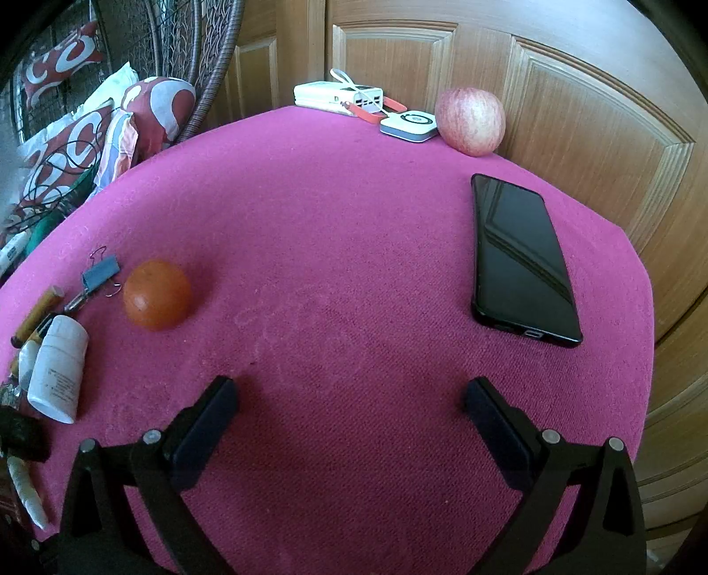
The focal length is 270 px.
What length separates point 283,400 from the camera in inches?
4.47

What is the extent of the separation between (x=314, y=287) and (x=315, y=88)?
38.7 centimetres

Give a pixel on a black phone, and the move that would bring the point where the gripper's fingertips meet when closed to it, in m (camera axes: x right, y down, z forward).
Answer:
(520, 259), offset (0.113, -0.063, 0.027)

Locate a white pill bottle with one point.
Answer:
(58, 369)

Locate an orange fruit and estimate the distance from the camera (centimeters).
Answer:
(157, 301), 11.6 centimeters

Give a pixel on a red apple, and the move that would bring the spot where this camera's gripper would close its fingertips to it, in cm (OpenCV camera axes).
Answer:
[471, 120], offset (12.8, -22.6, 9.5)

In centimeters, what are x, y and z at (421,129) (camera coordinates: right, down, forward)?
(8.4, -20.0, 27.2)

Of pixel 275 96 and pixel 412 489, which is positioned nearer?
pixel 412 489

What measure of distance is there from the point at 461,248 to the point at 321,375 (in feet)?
0.407

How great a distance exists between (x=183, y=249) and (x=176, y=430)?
14.8cm

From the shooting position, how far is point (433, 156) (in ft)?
0.851

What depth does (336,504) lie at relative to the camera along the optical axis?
0.087 m

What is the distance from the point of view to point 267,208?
0.647ft

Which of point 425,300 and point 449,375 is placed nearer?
point 449,375

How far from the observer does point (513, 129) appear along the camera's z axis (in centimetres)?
24.8

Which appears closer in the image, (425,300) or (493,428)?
(493,428)

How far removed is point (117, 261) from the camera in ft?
0.545

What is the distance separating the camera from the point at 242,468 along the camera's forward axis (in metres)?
0.093

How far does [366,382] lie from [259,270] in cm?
9.2

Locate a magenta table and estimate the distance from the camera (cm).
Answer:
(354,248), 17.1 cm

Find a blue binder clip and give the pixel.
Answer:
(101, 271)

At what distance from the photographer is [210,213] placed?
0.196 m

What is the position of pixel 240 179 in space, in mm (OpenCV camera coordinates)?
(-106, -114, 227)
